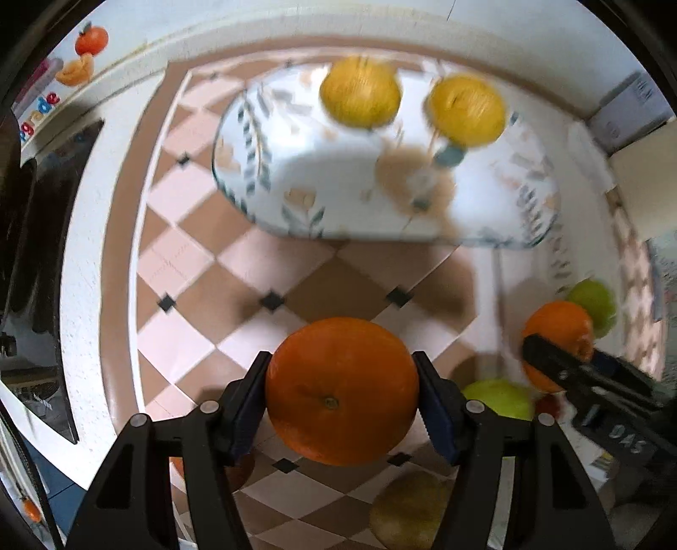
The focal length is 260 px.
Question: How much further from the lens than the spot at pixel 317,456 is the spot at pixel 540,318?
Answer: About 42 mm

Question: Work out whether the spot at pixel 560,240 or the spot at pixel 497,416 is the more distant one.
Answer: The spot at pixel 560,240

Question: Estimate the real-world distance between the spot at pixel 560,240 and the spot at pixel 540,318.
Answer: About 124 mm

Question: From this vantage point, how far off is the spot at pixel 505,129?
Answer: About 173 mm

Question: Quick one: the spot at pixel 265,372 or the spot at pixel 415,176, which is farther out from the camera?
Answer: The spot at pixel 415,176

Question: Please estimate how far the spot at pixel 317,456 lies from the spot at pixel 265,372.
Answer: About 40 mm

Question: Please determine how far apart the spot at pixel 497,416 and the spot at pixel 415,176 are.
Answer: About 161 mm

